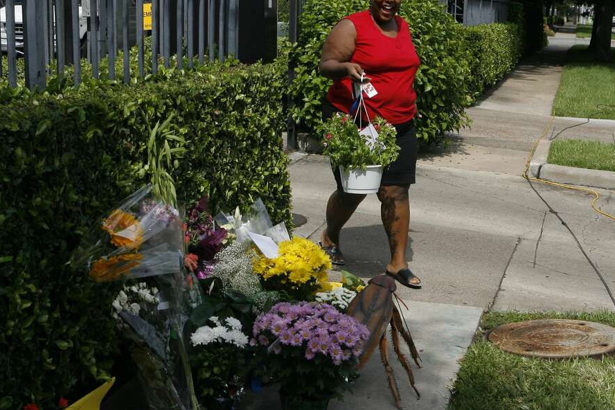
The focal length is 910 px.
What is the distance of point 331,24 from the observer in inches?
378

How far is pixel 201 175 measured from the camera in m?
4.49

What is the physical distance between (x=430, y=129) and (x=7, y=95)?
6973mm

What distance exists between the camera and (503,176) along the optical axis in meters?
9.63

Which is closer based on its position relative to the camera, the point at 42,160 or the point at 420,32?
the point at 42,160

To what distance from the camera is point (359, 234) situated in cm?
714

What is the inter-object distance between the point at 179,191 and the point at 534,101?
13.8m

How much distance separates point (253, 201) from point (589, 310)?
2193mm

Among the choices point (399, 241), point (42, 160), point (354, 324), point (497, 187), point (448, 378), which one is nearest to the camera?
point (42, 160)

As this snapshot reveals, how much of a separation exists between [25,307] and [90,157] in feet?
2.19

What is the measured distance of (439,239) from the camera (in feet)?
23.4

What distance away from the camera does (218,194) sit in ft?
15.7

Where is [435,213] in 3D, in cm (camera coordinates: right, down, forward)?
(111, 8, 796)

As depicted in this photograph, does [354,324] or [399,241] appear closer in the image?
[354,324]

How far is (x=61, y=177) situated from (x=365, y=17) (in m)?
3.02

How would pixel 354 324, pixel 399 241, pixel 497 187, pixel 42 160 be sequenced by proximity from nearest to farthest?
pixel 42 160 < pixel 354 324 < pixel 399 241 < pixel 497 187

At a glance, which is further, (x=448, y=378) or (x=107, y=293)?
(x=448, y=378)

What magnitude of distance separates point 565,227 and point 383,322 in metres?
4.12

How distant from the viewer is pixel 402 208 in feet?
18.8

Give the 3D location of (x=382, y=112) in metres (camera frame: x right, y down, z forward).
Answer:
(0.46, -0.57, 5.63)

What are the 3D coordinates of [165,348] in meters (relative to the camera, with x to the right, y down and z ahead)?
(-0.56, 0.56, 3.59)

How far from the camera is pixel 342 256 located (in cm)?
637

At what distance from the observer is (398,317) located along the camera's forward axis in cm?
415
